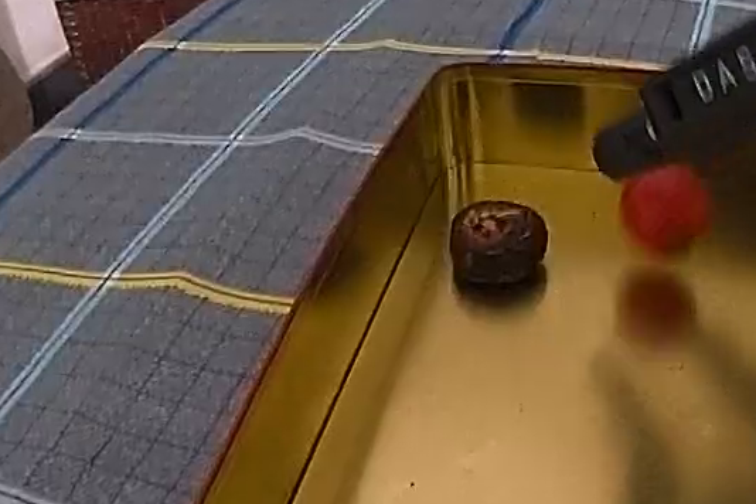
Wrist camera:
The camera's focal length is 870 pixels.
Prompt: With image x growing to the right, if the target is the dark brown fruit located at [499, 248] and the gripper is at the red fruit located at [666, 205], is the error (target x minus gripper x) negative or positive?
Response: Negative

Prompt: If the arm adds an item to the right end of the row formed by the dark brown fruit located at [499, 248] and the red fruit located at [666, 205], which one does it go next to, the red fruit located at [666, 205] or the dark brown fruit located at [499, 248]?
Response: The red fruit

